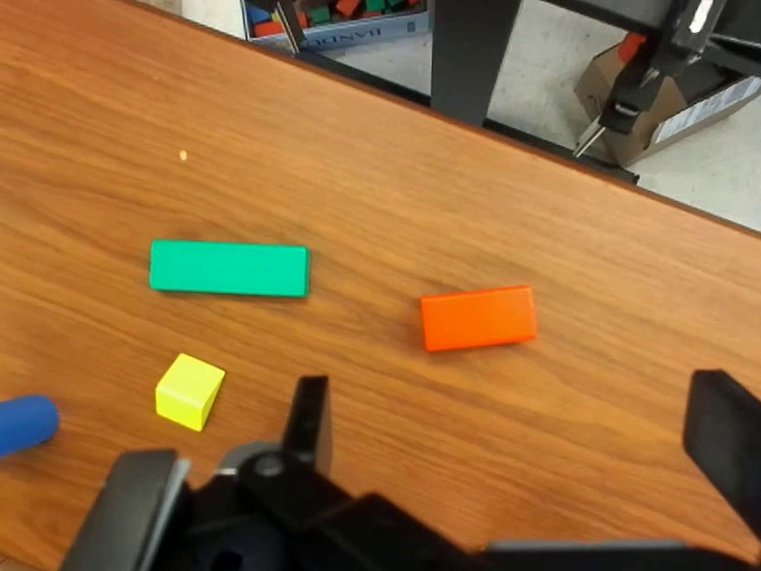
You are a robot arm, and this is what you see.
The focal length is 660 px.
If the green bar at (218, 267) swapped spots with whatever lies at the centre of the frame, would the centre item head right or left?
left
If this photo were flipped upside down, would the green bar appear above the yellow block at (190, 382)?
no
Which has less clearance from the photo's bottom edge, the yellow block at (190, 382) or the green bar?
the yellow block
